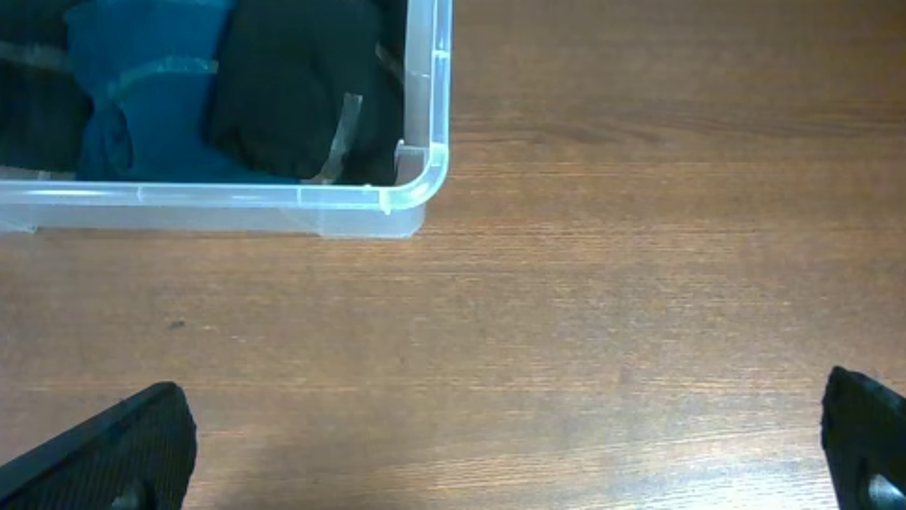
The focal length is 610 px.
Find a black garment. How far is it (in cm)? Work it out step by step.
Position in the image: (19, 105)
Edge pixels: (7, 165), (28, 66)
Size in the image = √((28 - 7)² + (165 - 66)²) = 101 px
True size ≈ 7.0 cm
Depth = focal length × true size / size in the image = 610 × 7.0 / 101 = 42.3 cm
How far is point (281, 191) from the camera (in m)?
0.308
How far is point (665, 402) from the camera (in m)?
0.409
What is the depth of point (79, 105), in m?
0.406
